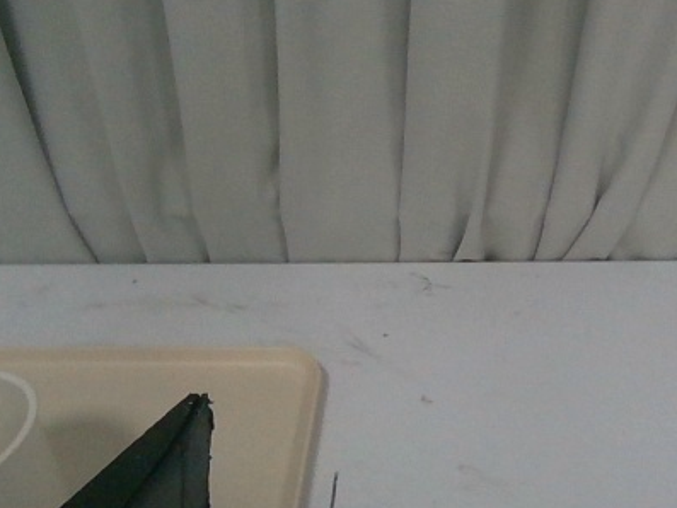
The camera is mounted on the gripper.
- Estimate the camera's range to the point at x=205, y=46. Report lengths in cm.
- Looks like 48.2 centimeters.
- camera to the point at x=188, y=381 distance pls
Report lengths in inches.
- Estimated at 19.5 inches.
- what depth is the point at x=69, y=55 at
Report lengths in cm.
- Its depth is about 50.3 centimeters.
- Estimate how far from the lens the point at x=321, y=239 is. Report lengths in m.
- 0.593 meters, roughly.
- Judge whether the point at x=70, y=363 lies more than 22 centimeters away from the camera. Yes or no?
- yes
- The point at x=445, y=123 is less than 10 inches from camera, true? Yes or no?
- no
